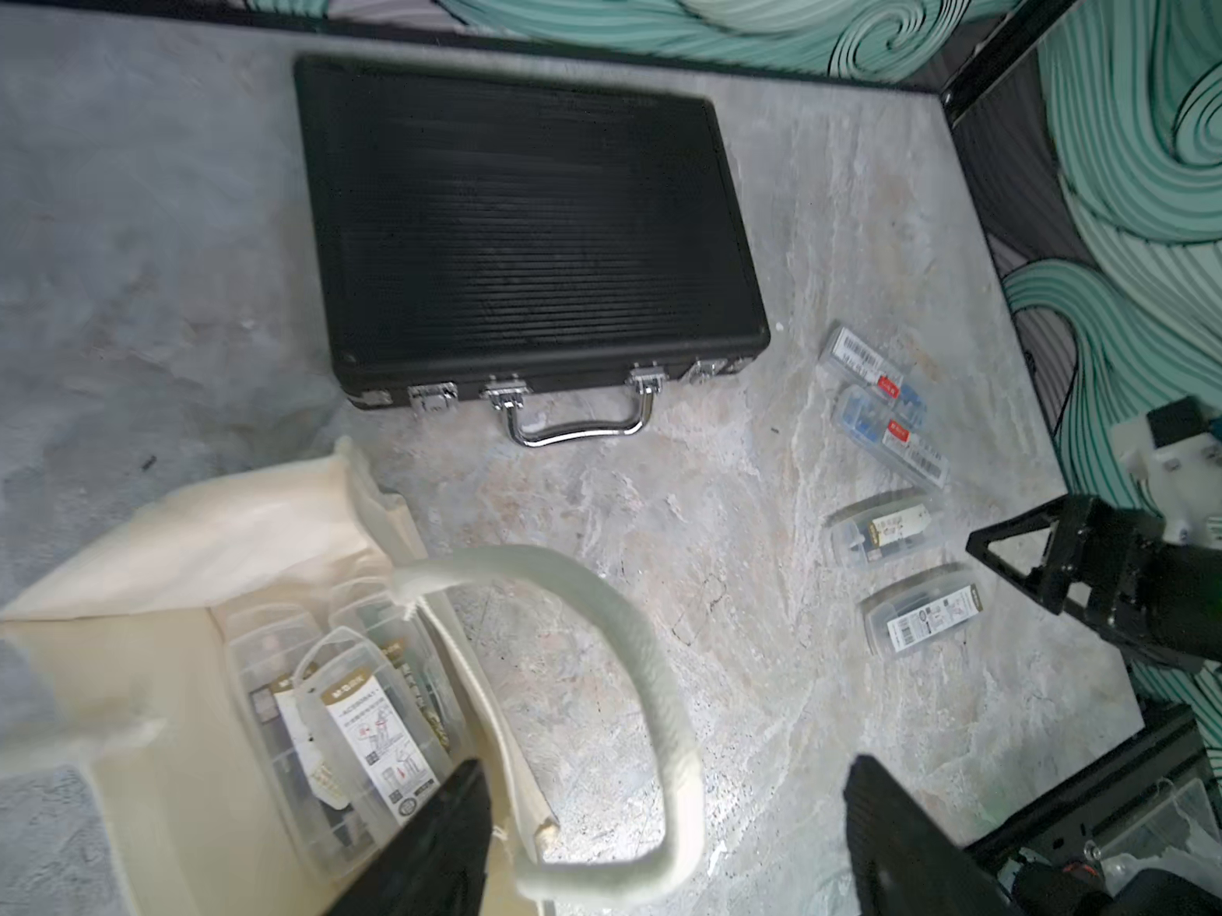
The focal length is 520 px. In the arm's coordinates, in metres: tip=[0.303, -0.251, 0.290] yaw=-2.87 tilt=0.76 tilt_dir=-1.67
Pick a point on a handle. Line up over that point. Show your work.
Handle: at (671, 712)
Spot straight below the gripper: (530, 651)
Gap right in the image ≈ 0.012 m
Gap up in the image ≈ 0.004 m
Image right, in the arm's axes = (cos(yaw), sin(yaw)) = (cos(-2.87), sin(-2.87)) = (-0.963, -0.268)
Image up, in the arm's axes = (-sin(yaw), cos(yaw)) = (0.268, -0.963)
Move = gap right · image right + gap up · image up = 0.012 · (-0.963, -0.268) + 0.004 · (0.268, -0.963) = (-0.010, -0.007) m
Goal = tip + move = (0.303, -0.251) + (-0.010, -0.007) = (0.293, -0.258) m
Distance to move = √((-0.010)² + (-0.007)²) = 0.012 m
Lined up to begin with (within 0.02 m)? 0.012 < 0.02, so yes
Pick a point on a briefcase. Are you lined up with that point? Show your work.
Briefcase: at (529, 226)
Spot straight below the gripper: (530, 651)
Gap right in the image ≈ -0.022 m
Gap up in the image ≈ 0.266 m
Image right, in the arm's axes = (cos(yaw), sin(yaw)) = (cos(-2.87), sin(-2.87)) = (-0.963, -0.268)
Image up, in the arm's axes = (-sin(yaw), cos(yaw)) = (0.268, -0.963)
Move = gap right · image right + gap up · image up = -0.022 · (-0.963, -0.268) + 0.266 · (0.268, -0.963) = (0.092, -0.250) m
Goal = tip + move = (0.303, -0.251) + (0.092, -0.250) = (0.395, -0.501) m
Distance to move = √(0.092² + (-0.250)²) = 0.266 m
Lined up (within 0.02 m)? 0.266 ≥ 0.02, so no
